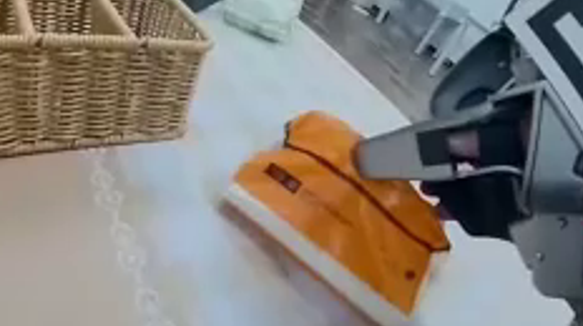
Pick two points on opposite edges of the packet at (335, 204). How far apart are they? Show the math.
Real size ~ 13.7 cm
Endpoints: (269, 151), (426, 277)
Apparent size = sqrt((426 - 269)**2 + (277 - 151)**2) = 201 px
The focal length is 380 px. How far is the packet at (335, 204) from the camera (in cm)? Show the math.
Distance = focal length * real size / apparent size = 380 * 13.7 / 201 = 25.9 cm
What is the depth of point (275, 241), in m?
0.281
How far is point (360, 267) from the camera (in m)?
0.244
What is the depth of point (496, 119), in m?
0.162
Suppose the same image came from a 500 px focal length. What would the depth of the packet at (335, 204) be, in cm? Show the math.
Distance = focal length * real size / apparent size = 500 * 13.7 / 201 = 34.1 cm
